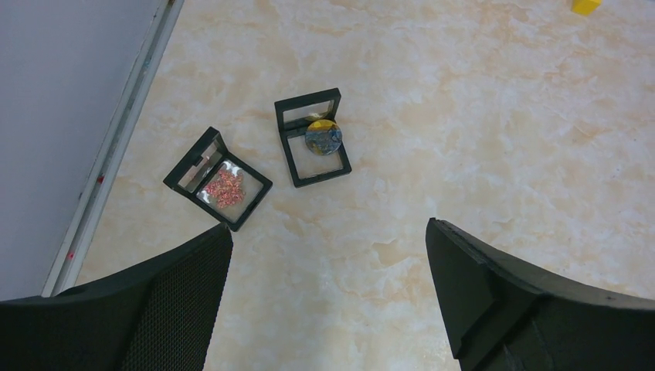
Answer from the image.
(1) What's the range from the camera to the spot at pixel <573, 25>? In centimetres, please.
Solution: about 49 cm
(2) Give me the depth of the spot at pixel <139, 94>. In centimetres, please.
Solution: about 41 cm
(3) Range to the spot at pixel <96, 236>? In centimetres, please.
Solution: about 36 cm
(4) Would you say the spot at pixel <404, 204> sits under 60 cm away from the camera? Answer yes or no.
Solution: yes
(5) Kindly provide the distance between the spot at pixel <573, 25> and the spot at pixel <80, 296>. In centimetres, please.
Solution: about 64 cm
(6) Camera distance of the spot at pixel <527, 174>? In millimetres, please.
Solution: about 419 mm
